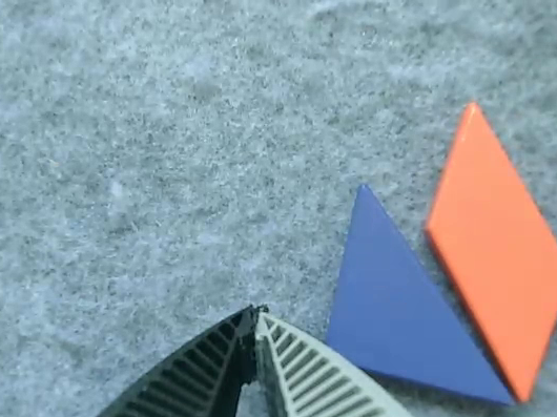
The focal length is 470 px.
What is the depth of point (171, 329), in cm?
13.5
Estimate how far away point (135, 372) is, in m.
0.136
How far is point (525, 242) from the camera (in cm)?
11.4
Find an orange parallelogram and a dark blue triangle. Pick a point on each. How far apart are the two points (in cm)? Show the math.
Orange parallelogram: at (499, 252), depth ≈ 11.5 cm
Dark blue triangle: at (394, 326), depth ≈ 11.7 cm
Gap in the image plane ≈ 3.1 cm
Depth gap = 11.7 - 11.5 = 0.2 cm
Distance = √(gap in the image plane² + depth gap²) = √(3.1² + 0.2²) = 3.1 cm
